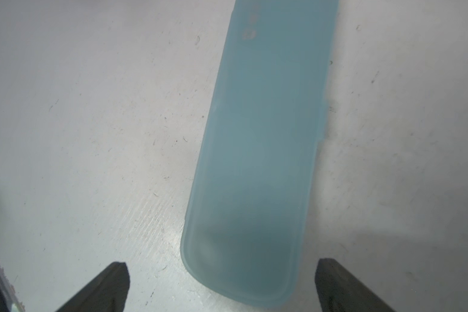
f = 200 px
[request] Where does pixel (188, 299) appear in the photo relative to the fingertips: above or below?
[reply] Pixel (188, 299) appears below the fingertips in the photo.
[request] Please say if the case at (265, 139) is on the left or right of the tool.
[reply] Right, that's it.
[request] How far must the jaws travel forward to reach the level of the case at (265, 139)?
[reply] Still 0.069 m.
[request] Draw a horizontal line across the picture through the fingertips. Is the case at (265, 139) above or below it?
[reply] In the picture, the case at (265, 139) is above the fingertips.
